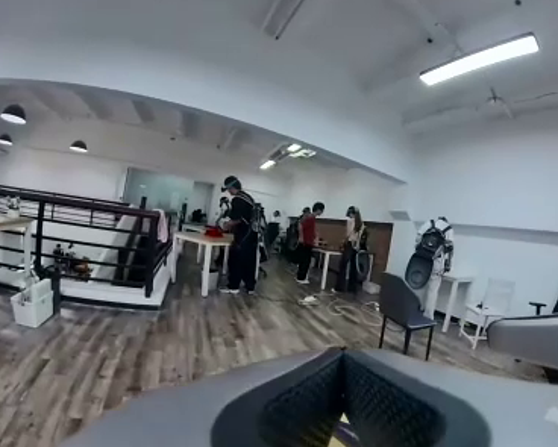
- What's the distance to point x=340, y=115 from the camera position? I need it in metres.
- 3.10 meters
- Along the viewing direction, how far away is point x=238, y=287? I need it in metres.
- 3.43 meters
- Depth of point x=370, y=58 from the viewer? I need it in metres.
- 2.66 meters
